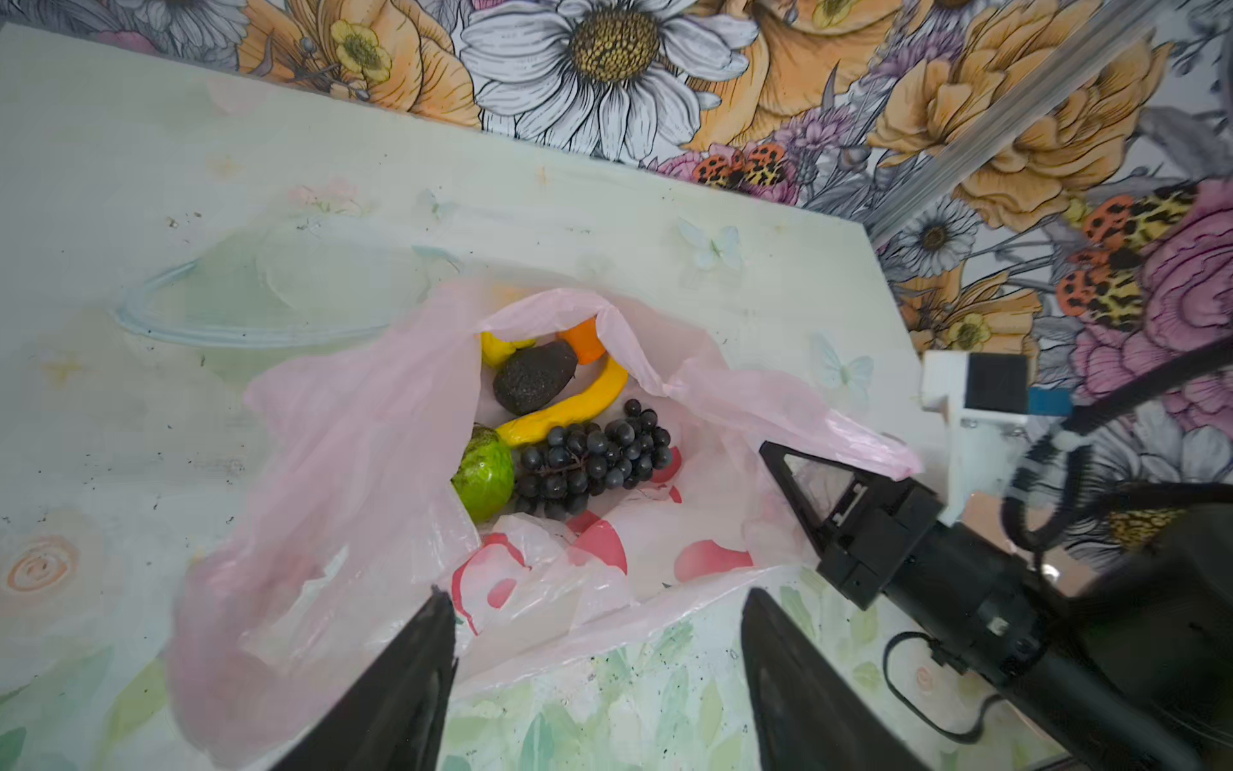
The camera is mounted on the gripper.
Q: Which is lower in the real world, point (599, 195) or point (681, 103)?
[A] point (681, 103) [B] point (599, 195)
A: [B] point (599, 195)
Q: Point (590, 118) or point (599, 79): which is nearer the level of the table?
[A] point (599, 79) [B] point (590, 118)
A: [B] point (590, 118)
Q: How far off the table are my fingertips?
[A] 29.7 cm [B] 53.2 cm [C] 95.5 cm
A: [A] 29.7 cm
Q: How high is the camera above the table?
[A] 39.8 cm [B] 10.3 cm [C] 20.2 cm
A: [A] 39.8 cm
